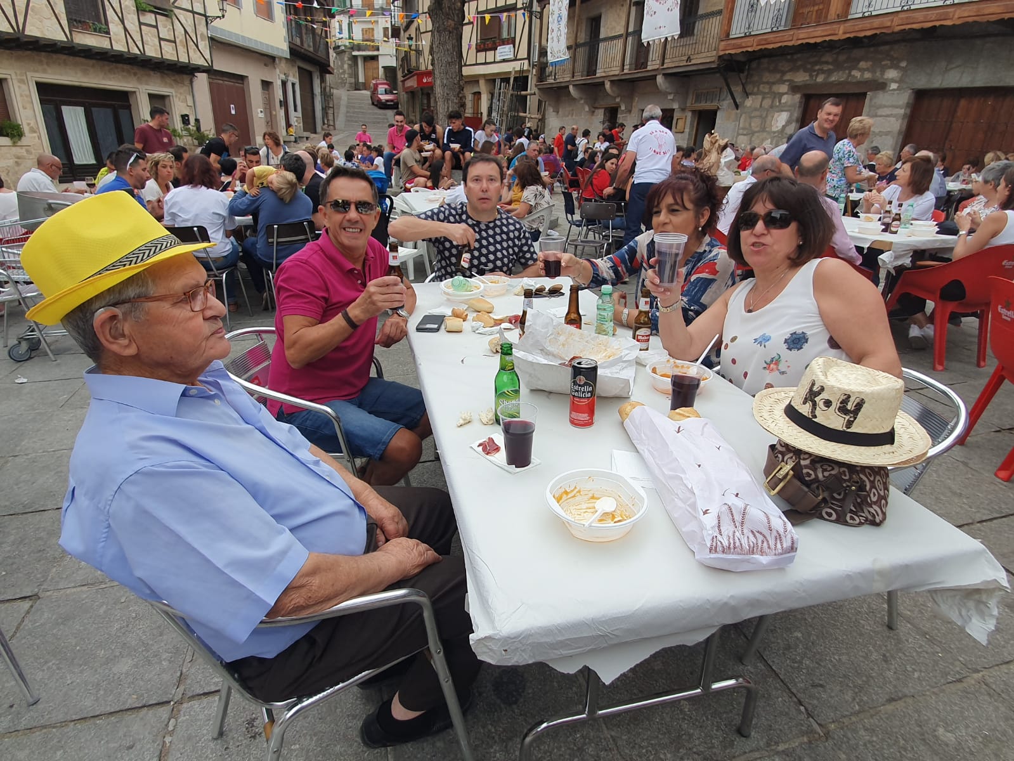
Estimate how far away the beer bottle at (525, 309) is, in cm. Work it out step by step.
Endpoints: (529, 287), (520, 338)
Real size ~ 28.5 cm
Apparent size = sqrt((529 - 520)**2 + (338 - 287)**2) = 52 px
Focal length ~ 530 px
Depth = focal length * real size / apparent size = 530 * 28.5 / 52 = 290.5 cm
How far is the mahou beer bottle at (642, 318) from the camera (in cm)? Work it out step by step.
Endpoints: (643, 286), (640, 350)
Real size ~ 28.7 cm
Apparent size = sqrt((643 - 640)**2 + (350 - 286)**2) = 64 px
Depth = focal length * real size / apparent size = 530 * 28.7 / 64 = 237.7 cm
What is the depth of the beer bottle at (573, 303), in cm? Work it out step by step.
Endpoints: (573, 283), (573, 327)
Real size ~ 20.8 cm
Apparent size = 327 - 283 = 44 px
Depth = focal length * real size / apparent size = 530 * 20.8 / 44 = 250.5 cm
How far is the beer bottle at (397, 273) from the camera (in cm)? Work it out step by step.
Endpoints: (394, 241), (398, 310)
Real size ~ 35.0 cm
Apparent size = sqrt((398 - 394)**2 + (310 - 241)**2) = 69 px
Depth = focal length * real size / apparent size = 530 * 35.0 / 69 = 268.8 cm
